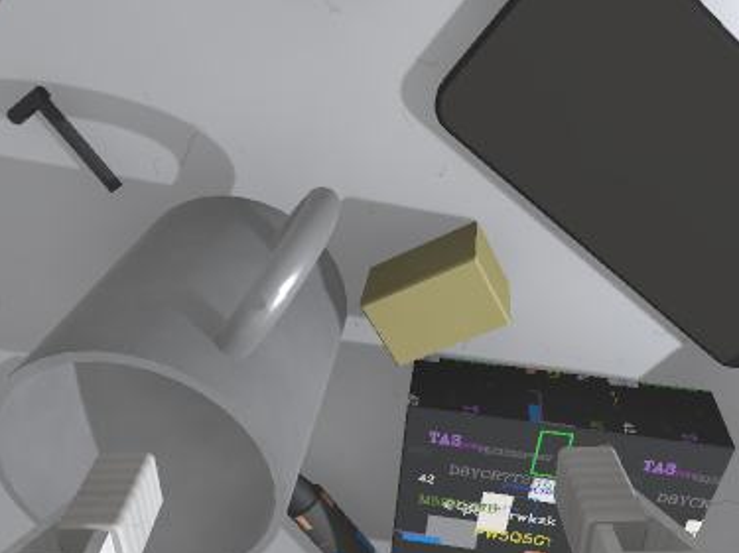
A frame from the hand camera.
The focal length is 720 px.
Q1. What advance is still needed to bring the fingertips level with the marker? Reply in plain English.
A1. The along-axis distance from the fingertips to the marker works out to 5.3 inches.

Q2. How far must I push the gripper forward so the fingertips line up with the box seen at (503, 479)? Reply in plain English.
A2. Only counting the approach direction, the box seen at (503, 479) is forward of the fingertip plane by 4.0 inches.

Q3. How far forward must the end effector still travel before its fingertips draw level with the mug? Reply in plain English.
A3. For the fingertips to be even with the mug, the arm must advance 2.1 inches.

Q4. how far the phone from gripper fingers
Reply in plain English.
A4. The distance from the fingertips to the phone is 5.8 inches.

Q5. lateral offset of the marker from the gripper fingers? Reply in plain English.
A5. The lateral move that lines the hand up with the marker is 0.5 inches to the left.

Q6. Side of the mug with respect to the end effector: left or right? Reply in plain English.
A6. To bring the tool in line with the mug, nudge it left.

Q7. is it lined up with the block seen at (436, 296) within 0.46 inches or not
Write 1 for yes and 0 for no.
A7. 0

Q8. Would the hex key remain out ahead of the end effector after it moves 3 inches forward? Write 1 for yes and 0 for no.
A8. 1

